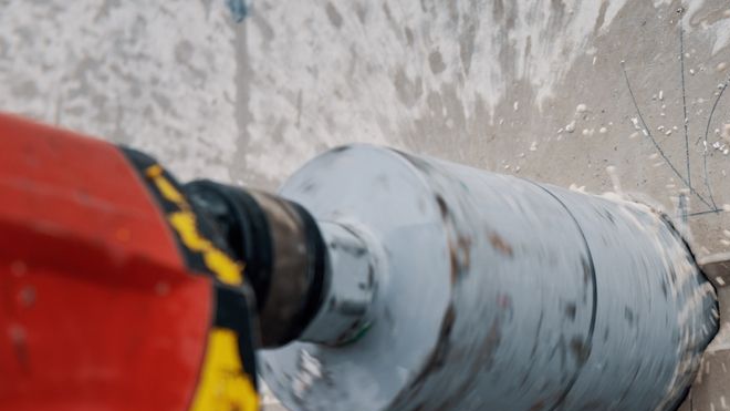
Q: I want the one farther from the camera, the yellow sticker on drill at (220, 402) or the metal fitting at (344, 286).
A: metal fitting
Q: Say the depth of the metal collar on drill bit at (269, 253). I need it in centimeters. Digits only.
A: 84.6
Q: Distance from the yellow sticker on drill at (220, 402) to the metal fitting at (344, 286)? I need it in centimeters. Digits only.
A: 15.7
